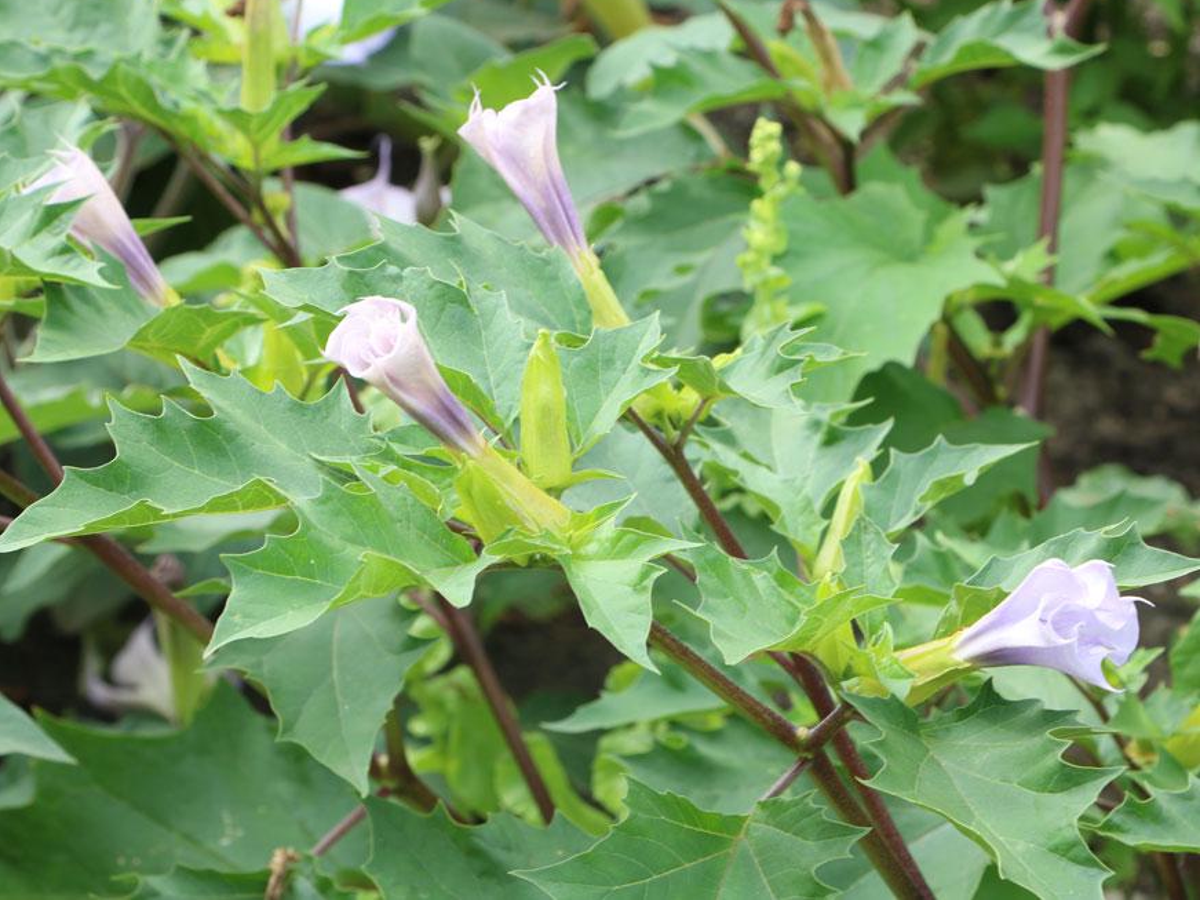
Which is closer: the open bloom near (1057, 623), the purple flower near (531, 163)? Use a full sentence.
Of the open bloom near (1057, 623) and the purple flower near (531, 163), the shallower in depth is the open bloom.
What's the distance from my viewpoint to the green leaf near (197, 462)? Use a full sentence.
In this image, the depth of the green leaf near (197, 462) is roughly 54.7 centimeters.
